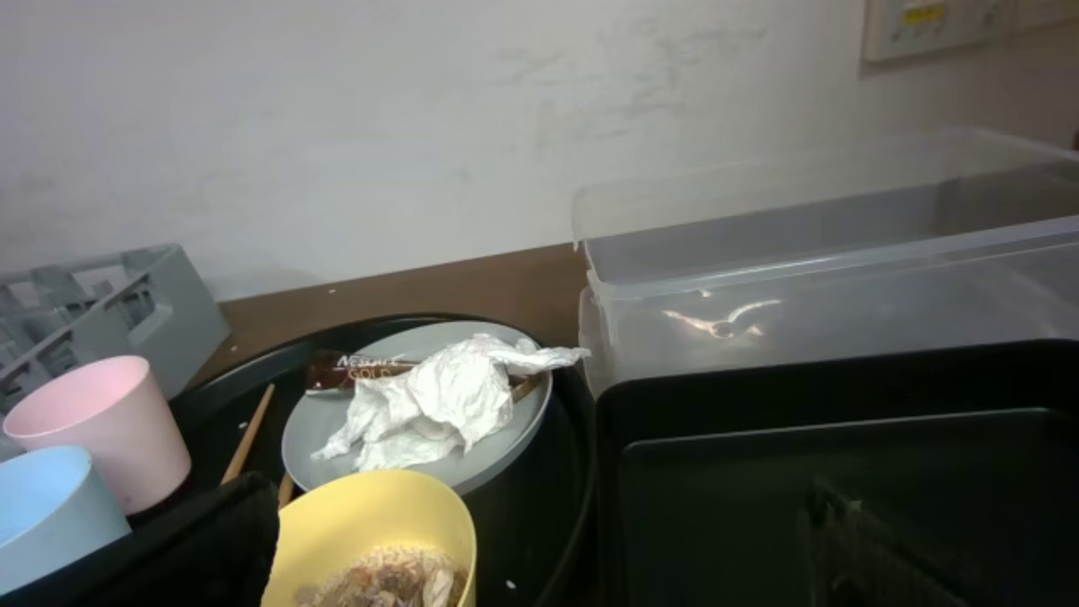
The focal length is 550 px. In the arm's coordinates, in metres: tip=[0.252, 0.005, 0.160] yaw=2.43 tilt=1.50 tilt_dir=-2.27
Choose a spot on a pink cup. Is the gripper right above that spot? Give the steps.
Pink cup: pixel (125, 424)
Spot straight below the gripper: below the image
Gap right in the image ≈ -0.266 m
Gap up in the image ≈ 0.181 m
Image right, in the arm's axes = (cos(yaw), sin(yaw)) = (cos(2.43), sin(2.43)) = (-0.757, 0.653)
Image up, in the arm's axes = (-sin(yaw), cos(yaw)) = (-0.653, -0.757)
Move = gap right × image right + gap up × image up = -0.266 × (-0.757, 0.653) + 0.181 × (-0.653, -0.757) = (0.083, -0.311) m
Goal = tip + move = (0.252, 0.005) + (0.083, -0.311) = (0.335, -0.306) m
Distance to move = √(0.083² + (-0.311)²) = 0.322 m
Lined up (within 0.02 m)? 0.322 ≥ 0.02, so no
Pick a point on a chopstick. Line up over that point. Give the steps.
Chopstick: pixel (257, 420)
Spot straight below the gripper: below the image
Gap right in the image ≈ -0.246 m
Gap up in the image ≈ 0.254 m
Image right, in the arm's axes = (cos(yaw), sin(yaw)) = (cos(2.43), sin(2.43)) = (-0.757, 0.653)
Image up, in the arm's axes = (-sin(yaw), cos(yaw)) = (-0.653, -0.757)
Move = gap right × image right + gap up × image up = -0.246 × (-0.757, 0.653) + 0.254 × (-0.653, -0.757) = (0.020, -0.353) m
Goal = tip + move = (0.252, 0.005) + (0.020, -0.353) = (0.272, -0.348) m
Distance to move = √(0.020² + (-0.353)²) = 0.354 m
Lined up before moving (within 0.02 m)? 0.354 ≥ 0.02, so no
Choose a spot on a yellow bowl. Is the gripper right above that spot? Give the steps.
Yellow bowl: pixel (388, 506)
Spot straight below the gripper: below the image
Gap right in the image ≈ -0.102 m
Gap up in the image ≈ 0.130 m
Image right, in the arm's axes = (cos(yaw), sin(yaw)) = (cos(2.43), sin(2.43)) = (-0.757, 0.653)
Image up, in the arm's axes = (-sin(yaw), cos(yaw)) = (-0.653, -0.757)
Move = gap right × image right + gap up × image up = -0.102 × (-0.757, 0.653) + 0.130 × (-0.653, -0.757) = (-0.008, -0.165) m
Goal = tip + move = (0.252, 0.005) + (-0.008, -0.165) = (0.244, -0.160) m
Distance to move = √((-0.008)² + (-0.165)²) = 0.165 m
Lined up (within 0.02 m)? 0.165 ≥ 0.02, so no
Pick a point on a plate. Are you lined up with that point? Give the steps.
Plate: pixel (469, 469)
Spot straight below the gripper: below the image
Gap right in the image ≈ -0.071 m
Gap up in the image ≈ 0.177 m
Image right, in the arm's axes = (cos(yaw), sin(yaw)) = (cos(2.43), sin(2.43)) = (-0.757, 0.653)
Image up, in the arm's axes = (-sin(yaw), cos(yaw)) = (-0.653, -0.757)
Move = gap right × image right + gap up × image up = -0.071 × (-0.757, 0.653) + 0.177 × (-0.653, -0.757) = (-0.062, -0.180) m
Goal = tip + move = (0.252, 0.005) + (-0.062, -0.180) = (0.190, -0.175) m
Distance to move = √((-0.062)² + (-0.180)²) = 0.190 m
Lined up (within 0.02 m)? 0.190 ≥ 0.02, so no
